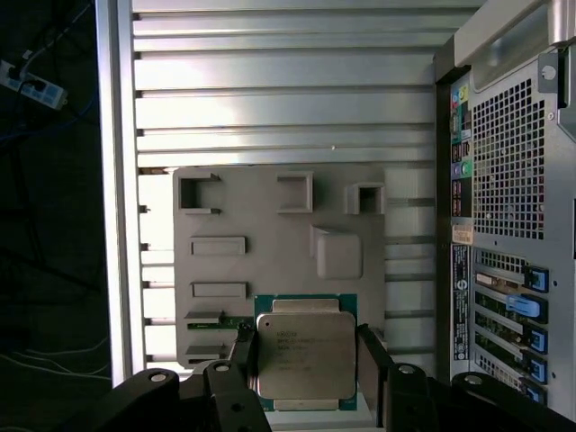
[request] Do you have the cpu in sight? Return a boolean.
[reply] true
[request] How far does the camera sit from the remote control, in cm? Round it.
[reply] I can't answer that: there isn't a remote control in the photo.
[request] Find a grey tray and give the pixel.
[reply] <270, 225>
